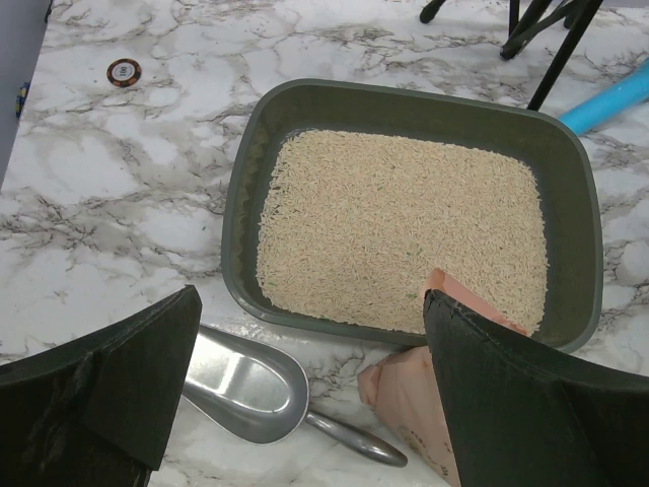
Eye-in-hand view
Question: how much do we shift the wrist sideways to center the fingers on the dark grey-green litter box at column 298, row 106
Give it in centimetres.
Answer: left 2.5

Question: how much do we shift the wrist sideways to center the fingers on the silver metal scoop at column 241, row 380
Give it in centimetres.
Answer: left 7.6

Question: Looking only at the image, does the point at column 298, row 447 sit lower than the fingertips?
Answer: Yes.

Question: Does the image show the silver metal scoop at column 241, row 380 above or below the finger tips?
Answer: Below.

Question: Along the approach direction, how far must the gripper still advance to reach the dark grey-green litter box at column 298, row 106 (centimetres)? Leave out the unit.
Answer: 31.5

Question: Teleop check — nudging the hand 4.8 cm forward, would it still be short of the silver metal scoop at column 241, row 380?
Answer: Yes.

